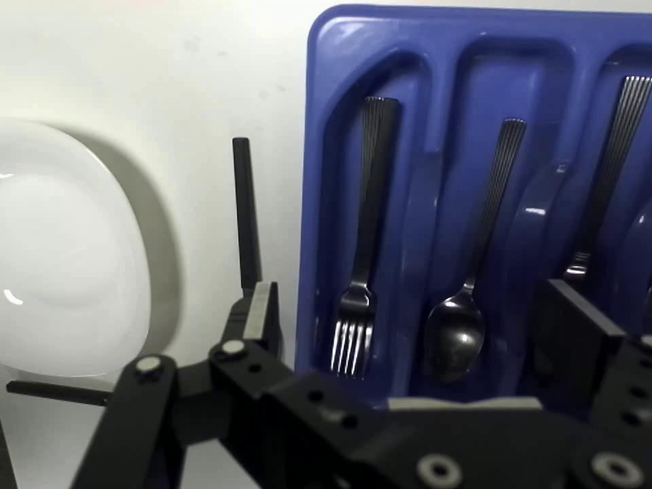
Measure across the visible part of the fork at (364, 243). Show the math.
Actual size ≈ 19.9 cm
Opposite edges: (347, 376), (384, 98)
Apparent size = √((384 − 347)² + (376 − 98)²) = 280 px
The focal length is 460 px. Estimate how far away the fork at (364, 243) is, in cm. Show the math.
Distance = focal length × actual size / apparent size = 460 × 19.9 / 280 = 32.7 cm
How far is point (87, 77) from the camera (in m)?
0.329
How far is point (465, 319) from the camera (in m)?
0.321
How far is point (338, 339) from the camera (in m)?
0.341
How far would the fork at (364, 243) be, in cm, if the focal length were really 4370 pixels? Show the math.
Distance = focal length × actual size / apparent size = 4370 × 19.9 / 280 = 310.6 cm
